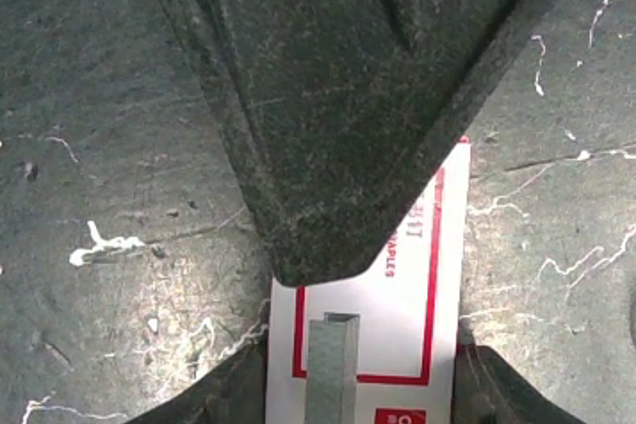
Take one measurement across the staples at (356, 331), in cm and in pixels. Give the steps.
True size ≈ 3.7 cm
Edges: (269, 324), (456, 339)
Size in the image = sqrt((456 - 269)^2 + (339 - 324)^2) = 188 px
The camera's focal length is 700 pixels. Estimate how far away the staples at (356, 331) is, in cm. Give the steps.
Depth = focal length * true size / size in the image = 700 * 3.7 / 188 = 13.8 cm
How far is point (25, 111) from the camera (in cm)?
14.7
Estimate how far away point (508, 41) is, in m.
0.075
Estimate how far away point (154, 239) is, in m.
0.151
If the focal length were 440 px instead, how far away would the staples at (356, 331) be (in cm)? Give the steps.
Depth = focal length * true size / size in the image = 440 * 3.7 / 188 = 8.7 cm
